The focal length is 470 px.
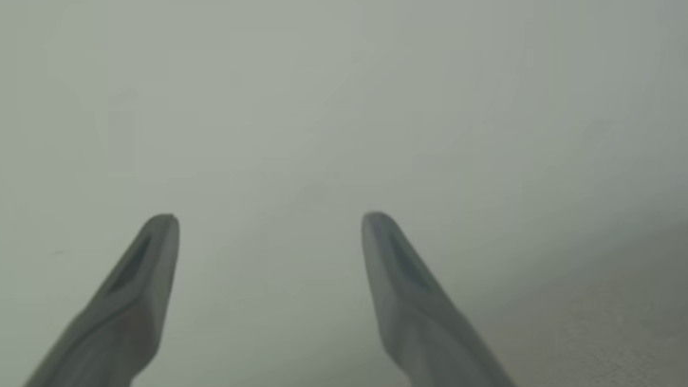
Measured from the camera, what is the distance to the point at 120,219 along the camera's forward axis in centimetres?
43.3

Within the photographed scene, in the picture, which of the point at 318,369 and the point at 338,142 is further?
the point at 318,369

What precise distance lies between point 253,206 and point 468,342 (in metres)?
0.418

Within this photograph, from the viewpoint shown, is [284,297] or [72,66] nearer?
[72,66]

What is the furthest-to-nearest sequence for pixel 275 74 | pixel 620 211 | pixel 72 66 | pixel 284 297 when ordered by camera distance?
pixel 620 211 → pixel 284 297 → pixel 275 74 → pixel 72 66

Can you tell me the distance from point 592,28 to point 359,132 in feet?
0.978

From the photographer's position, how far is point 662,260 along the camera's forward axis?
464mm

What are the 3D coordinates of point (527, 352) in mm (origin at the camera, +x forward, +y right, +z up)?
(394, 149, -130)

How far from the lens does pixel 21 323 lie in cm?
42.9

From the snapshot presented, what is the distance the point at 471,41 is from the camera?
50.3 centimetres

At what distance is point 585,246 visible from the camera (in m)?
0.659

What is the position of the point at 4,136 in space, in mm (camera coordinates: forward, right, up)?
(374, -301, 52)

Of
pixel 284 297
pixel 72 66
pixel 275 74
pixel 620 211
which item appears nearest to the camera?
pixel 72 66

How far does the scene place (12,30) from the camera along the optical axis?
35.4 cm

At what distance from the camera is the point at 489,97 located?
1.746ft

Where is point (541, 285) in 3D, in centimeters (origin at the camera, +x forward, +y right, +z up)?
(65.4, 26.4, -12.3)

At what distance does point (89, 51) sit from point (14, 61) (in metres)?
0.062

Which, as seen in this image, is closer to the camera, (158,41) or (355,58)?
(158,41)

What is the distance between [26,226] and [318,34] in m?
0.334

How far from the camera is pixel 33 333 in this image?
436mm

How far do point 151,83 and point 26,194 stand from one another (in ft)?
0.514

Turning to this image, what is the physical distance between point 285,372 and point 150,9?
16.77 inches

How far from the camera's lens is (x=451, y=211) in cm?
56.4
